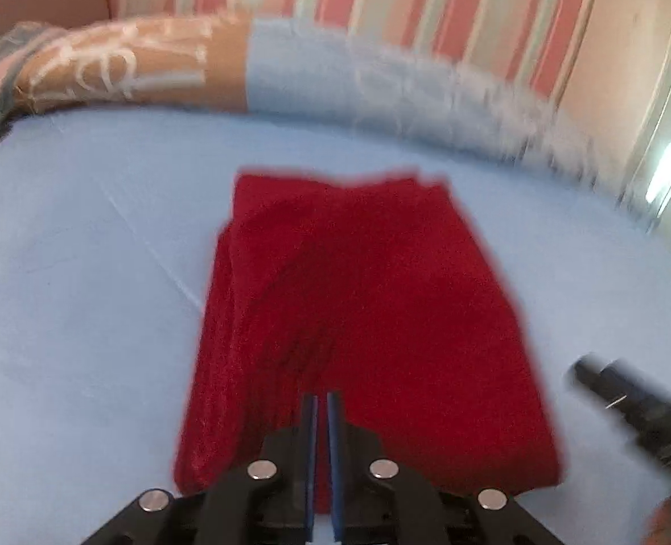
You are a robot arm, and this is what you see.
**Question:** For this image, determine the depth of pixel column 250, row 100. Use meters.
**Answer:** I'd say 0.550 m.

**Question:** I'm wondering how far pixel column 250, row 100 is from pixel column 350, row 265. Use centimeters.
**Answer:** About 47.6 cm.

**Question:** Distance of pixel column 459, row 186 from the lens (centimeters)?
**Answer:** Depth: 52.4 cm.

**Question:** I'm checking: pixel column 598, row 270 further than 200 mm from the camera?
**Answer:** yes

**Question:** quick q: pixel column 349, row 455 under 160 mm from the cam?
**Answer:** yes

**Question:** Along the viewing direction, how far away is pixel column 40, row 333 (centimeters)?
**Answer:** About 18.9 cm.

